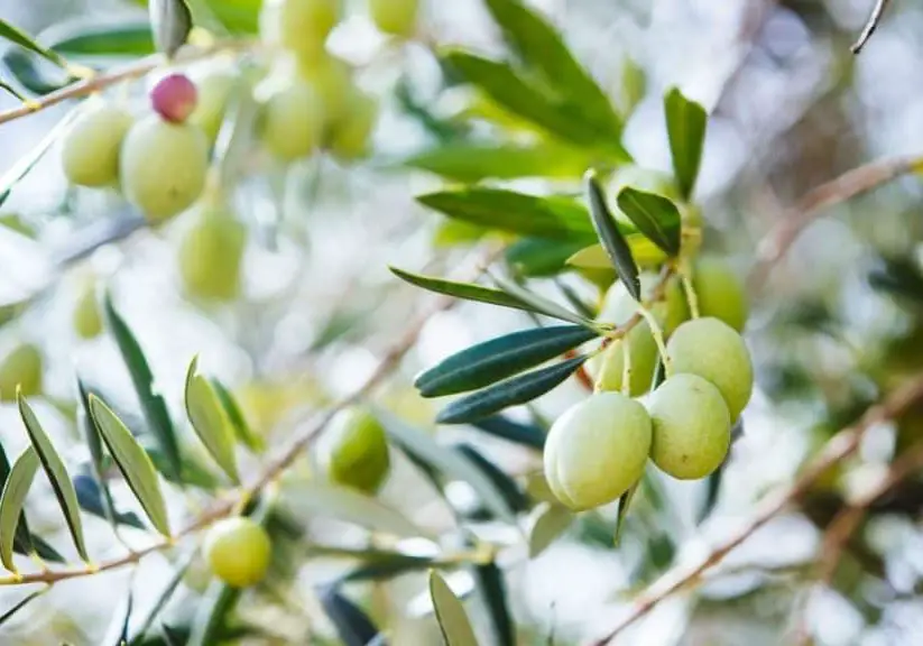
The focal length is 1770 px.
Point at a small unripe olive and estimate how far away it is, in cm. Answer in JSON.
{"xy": [597, 450], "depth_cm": 32.0}
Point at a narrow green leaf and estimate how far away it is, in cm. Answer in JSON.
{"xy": [144, 387], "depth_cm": 40.9}
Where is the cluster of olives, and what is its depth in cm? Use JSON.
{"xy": [674, 404], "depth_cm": 32.6}
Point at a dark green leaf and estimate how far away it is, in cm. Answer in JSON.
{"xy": [499, 359], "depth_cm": 34.9}
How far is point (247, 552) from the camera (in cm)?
40.4
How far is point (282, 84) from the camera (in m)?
0.472
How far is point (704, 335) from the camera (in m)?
0.341
